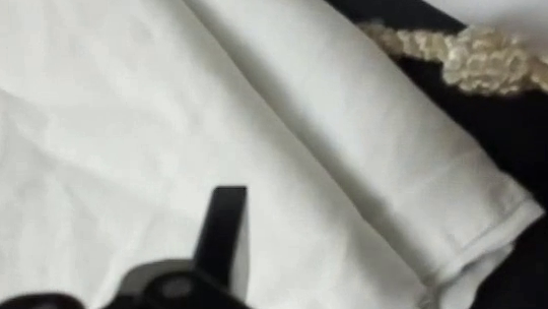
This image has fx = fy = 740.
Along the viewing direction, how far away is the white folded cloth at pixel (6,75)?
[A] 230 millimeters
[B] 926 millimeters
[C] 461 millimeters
[A] 230 millimeters
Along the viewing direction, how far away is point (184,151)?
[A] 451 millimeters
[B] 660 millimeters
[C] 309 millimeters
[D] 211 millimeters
[D] 211 millimeters
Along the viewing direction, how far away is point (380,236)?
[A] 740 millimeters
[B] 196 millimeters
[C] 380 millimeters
[B] 196 millimeters
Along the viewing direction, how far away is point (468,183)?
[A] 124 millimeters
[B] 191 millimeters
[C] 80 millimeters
[B] 191 millimeters
